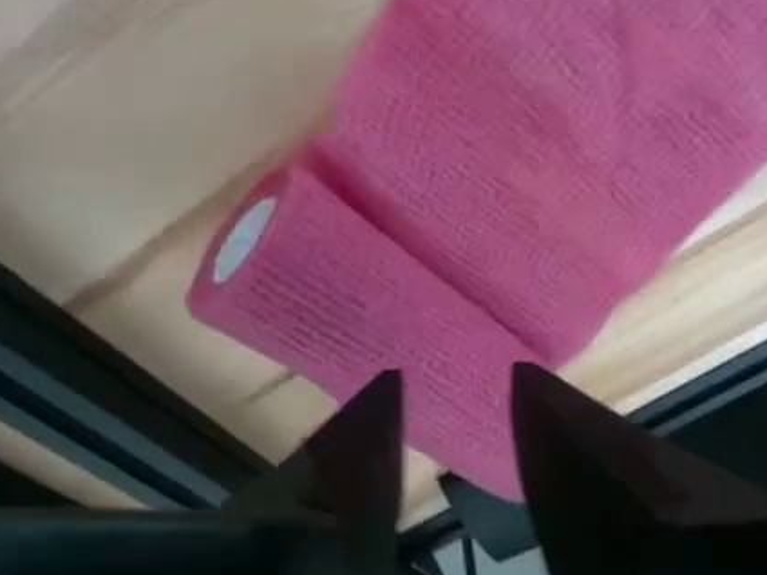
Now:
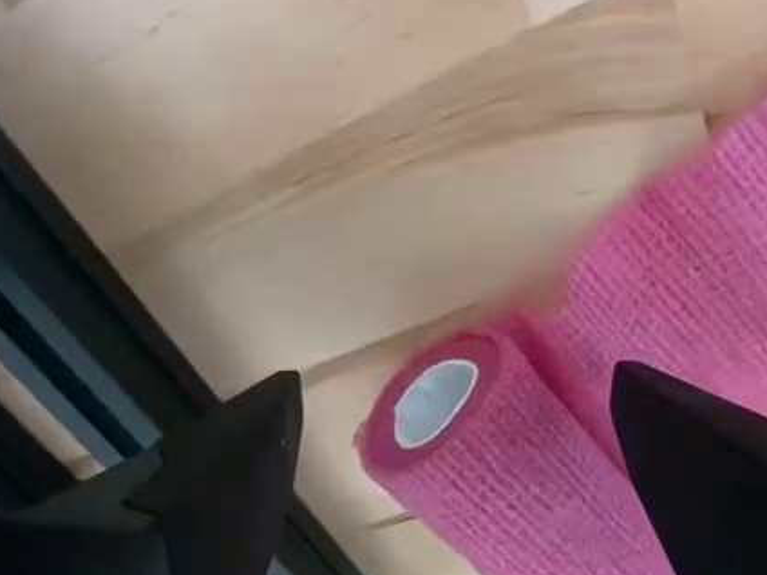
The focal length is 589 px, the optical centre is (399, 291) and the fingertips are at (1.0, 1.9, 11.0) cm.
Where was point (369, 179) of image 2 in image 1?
[131, 37]
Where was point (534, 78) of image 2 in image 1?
out of view
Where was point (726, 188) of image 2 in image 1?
out of view
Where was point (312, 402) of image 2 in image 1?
[146, 279]
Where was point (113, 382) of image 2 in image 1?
out of view
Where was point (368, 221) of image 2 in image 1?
[144, 81]
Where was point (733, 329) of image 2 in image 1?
[509, 127]
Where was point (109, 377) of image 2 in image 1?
out of view
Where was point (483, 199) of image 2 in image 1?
[250, 37]
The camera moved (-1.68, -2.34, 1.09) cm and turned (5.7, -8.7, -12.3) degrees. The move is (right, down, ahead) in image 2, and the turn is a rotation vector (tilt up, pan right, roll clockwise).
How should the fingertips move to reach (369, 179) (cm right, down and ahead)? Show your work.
In image 1: (131, 37)
Lens distortion: small
Without the rotation = (131, 37) rotated by (-5.7, 8.7, 12.3) degrees = (288, 76)
Disparity in y = 76 - 179 = -103 px
Pixels from centre = 76 - 291 = -215 px
Depth = (focal length * move down - pixels from centre * move ahead) / disparity = (589 * (-2.34) - (-215) * 1.09) / (-103) = (-1378.26 - (-234.35)) / (-103) = -1143.91 / (-103) = 11.1 cm
Right of the camera = (x - centre x) * depth / focal length = (369 - 399) * 11.1 / 589 = -0.6 cm
Down from the camera = (y - centre y) * depth / focal length = (179 - 291) * 11.1 / 589 = -2.1 cm
Offset = (right, down, depth) - fingertips = (-0.6, -2.1, 11.1) - (1.0, 1.9, 11.0) = (-1.6, -4.0, 0.1) cm
Between the fingers? no
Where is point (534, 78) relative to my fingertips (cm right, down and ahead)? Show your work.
In image 1: out of view, so can't triangulate
Depth ~ 9.4 cm
Right of the camera = (x - centre x) * depth / focal length = (534 - 399) * 9.4 / 589 = 2.2 cm
Down from the camera = (y - centre y) * depth / focal length = (78 - 291) * 9.4 / 589 = -3.4 cm
Offset = (right, down, depth) - fingertips = (2.2, -3.4, 9.4) - (1.0, 1.9, 11.0) = (1.2, -5.3, -1.6) cm
Between the fingers? no
